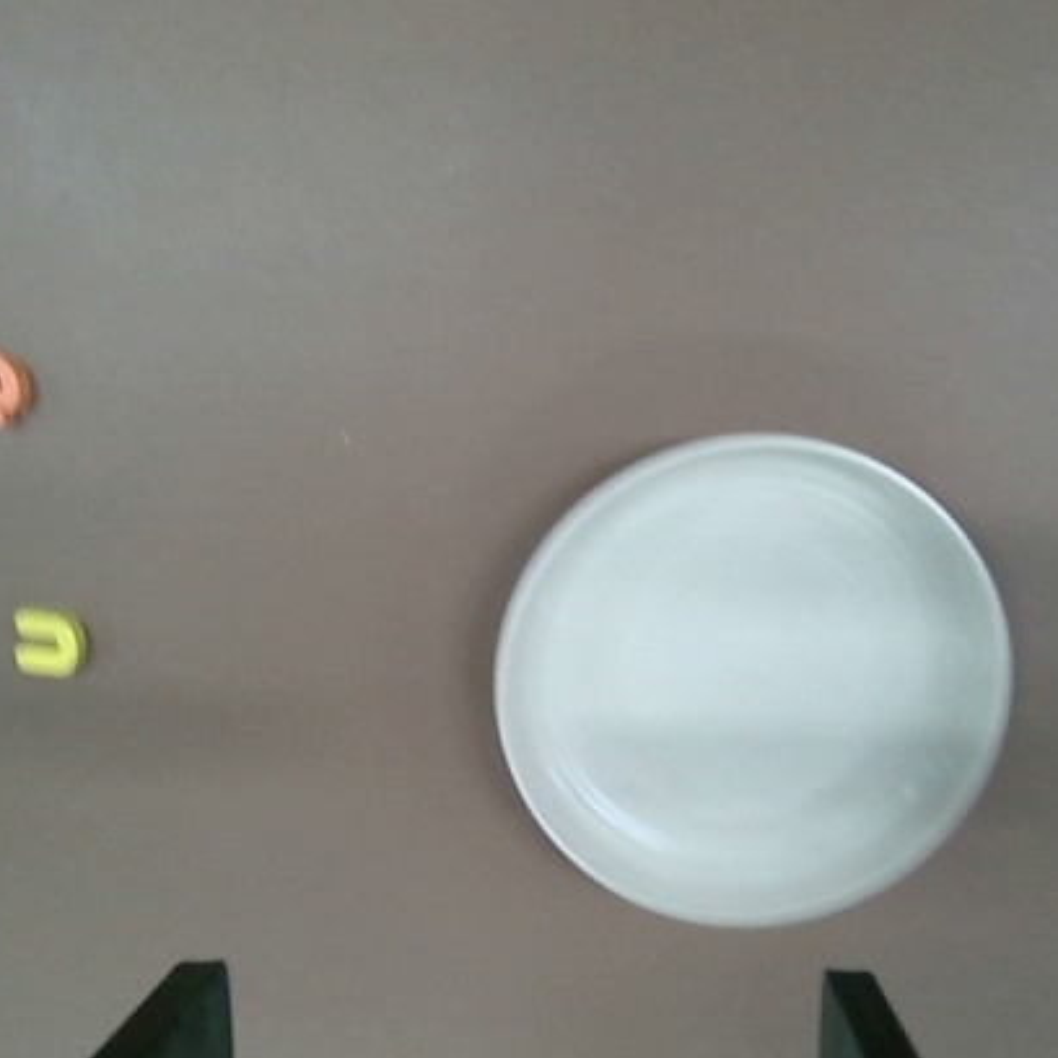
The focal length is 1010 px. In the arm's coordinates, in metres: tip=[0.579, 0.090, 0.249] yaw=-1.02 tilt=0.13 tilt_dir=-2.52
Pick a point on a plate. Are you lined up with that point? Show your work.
Plate: at (753, 654)
Spot straight below the gripper: (559, 632)
Error right in the image ≈ 0.077 m
Error up in the image ≈ -0.013 m
Image right, in the arm's axes = (cos(yaw), sin(yaw)) = (cos(-1.02), sin(-1.02)) = (0.523, -0.852)
Image up, in the arm's axes = (-sin(yaw), cos(yaw)) = (0.852, 0.523)
Move = error right × image right + error up × image up = 0.077 × (0.523, -0.852) + (-0.013) × (0.852, 0.523) = (0.029, -0.072) m
New position = tip + move = (0.579, 0.090) + (0.029, -0.072) = (0.608, 0.018) m
Length of the move = √(0.029² + (-0.072)²) = 0.078 m
Lined up (within 0.02 m)? 0.078 ≥ 0.02, so no
